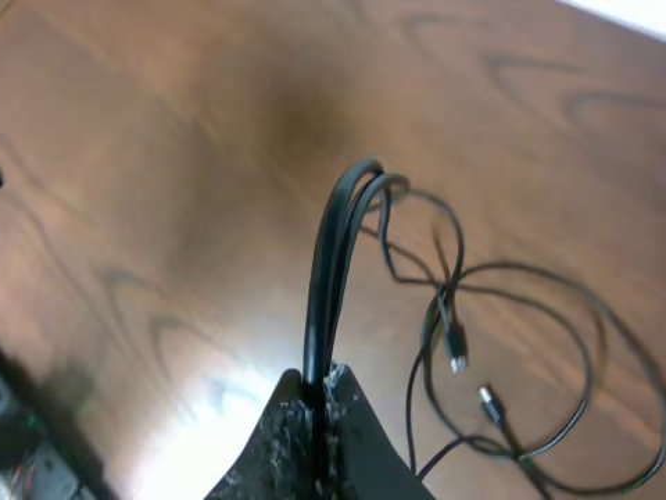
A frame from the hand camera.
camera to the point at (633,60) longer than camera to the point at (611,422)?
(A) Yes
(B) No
A
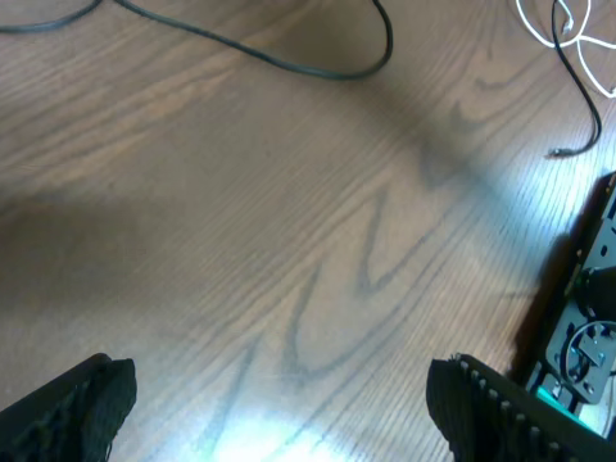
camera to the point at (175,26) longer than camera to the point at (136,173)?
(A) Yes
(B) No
A
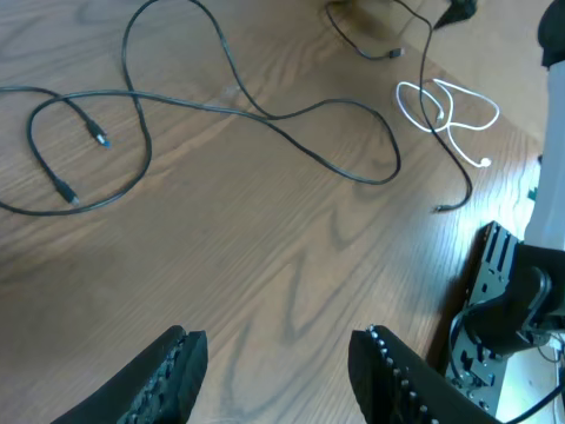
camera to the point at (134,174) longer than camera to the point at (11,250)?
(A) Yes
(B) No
A
